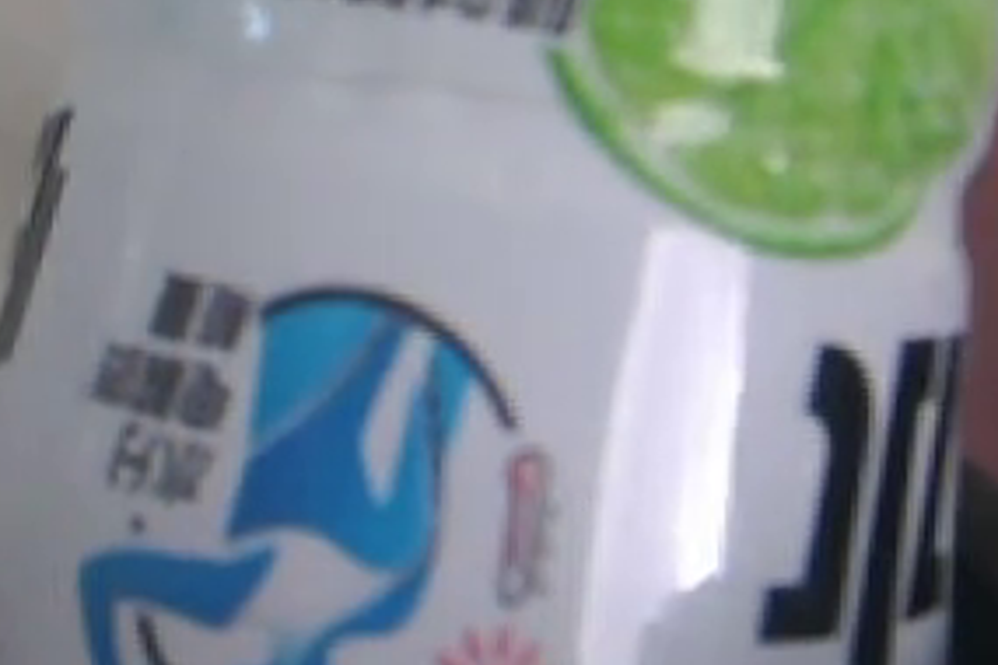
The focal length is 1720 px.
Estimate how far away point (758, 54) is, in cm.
8.8
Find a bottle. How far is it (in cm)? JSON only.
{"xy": [432, 600], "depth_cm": 8.6}
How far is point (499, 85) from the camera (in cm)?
8.7
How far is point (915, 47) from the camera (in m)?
0.092
